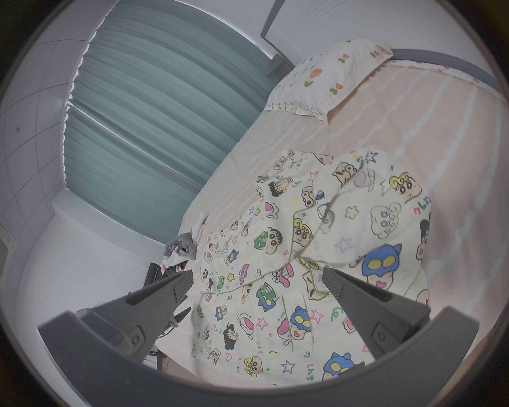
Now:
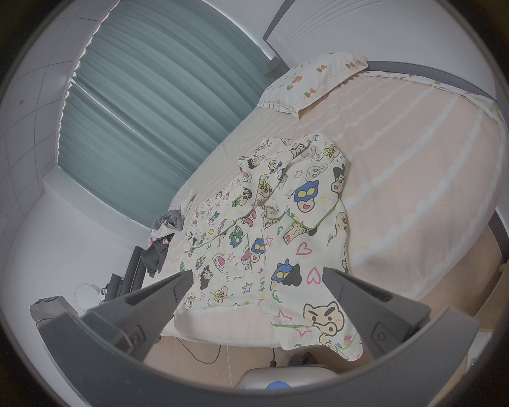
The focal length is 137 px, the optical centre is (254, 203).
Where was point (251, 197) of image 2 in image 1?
[282, 241]
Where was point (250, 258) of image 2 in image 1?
[289, 332]
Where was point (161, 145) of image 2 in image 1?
[166, 160]
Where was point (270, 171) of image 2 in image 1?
[306, 204]
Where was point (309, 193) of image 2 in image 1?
[386, 263]
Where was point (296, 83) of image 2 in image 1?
[316, 78]
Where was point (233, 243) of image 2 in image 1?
[262, 304]
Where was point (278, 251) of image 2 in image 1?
[334, 338]
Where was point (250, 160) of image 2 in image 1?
[272, 185]
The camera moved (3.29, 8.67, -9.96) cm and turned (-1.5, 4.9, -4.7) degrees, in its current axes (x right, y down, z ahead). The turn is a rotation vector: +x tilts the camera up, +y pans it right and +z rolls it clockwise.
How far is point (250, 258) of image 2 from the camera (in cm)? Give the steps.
Match in image 1: (289, 332)
Lens distortion: too large to triangulate
Estimated depth ≈ 26.8 cm
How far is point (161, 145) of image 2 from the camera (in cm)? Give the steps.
Match in image 1: (166, 160)
Lens distortion: too large to triangulate
Estimated depth ≈ 143.9 cm
